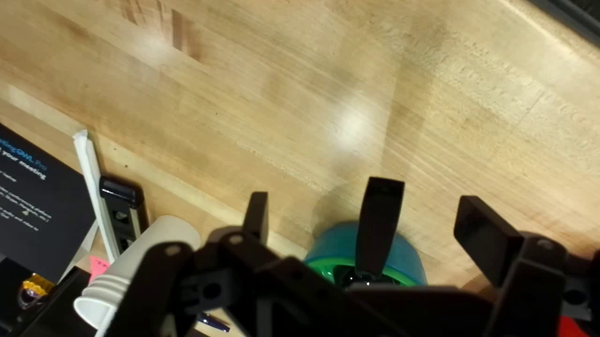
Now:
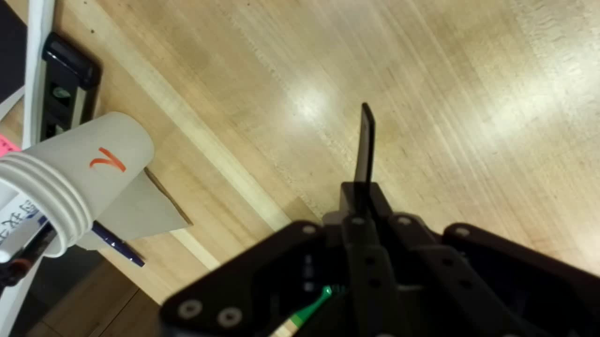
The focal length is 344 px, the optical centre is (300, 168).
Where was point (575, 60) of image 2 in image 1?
[469, 68]
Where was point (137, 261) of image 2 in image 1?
[224, 328]
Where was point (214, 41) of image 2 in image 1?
[206, 145]
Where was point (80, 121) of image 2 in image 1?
[141, 231]
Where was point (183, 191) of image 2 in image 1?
hidden
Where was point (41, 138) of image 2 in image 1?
[120, 252]
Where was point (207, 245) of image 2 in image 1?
hidden
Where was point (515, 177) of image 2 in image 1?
[480, 169]
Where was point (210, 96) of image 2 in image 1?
[220, 183]
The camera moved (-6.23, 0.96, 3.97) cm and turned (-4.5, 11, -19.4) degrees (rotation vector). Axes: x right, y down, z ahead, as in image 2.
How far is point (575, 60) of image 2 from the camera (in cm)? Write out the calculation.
Match in image 1: (469, 68)
Lens distortion: small
With the camera's turn undone = (469, 68) rotated by (4.5, -11, 19.4) degrees = (422, 96)
Parallax in x = 422 - 575 = -153 px
Pixels from centre = 422 - 300 = 122 px
Depth = (focal length * move right - pixels from centre * move ahead) / parallax = (344 * (-6.23) - 122 * 3.97) / (-153) = (-2143.12 - 484.34) / (-153) = -2627.46 / (-153) = 17.2 cm
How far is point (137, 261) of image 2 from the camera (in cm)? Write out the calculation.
Match in image 1: (224, 328)
Lens distortion: small
With the camera's turn undone = (224, 328) rotated by (4.5, -11, 19.4) degrees = (107, 261)
Parallax in x = 107 - 137 = -30 px
Pixels from centre = 107 - 300 = -193 px
Depth = (focal length * move right - pixels from centre * move ahead) / parallax = (344 * (-6.23) - (-193) * 3.97) / (-30) = (-2143.12 - (-766.21)) / (-30) = -1376.91 / (-30) = 45.9 cm
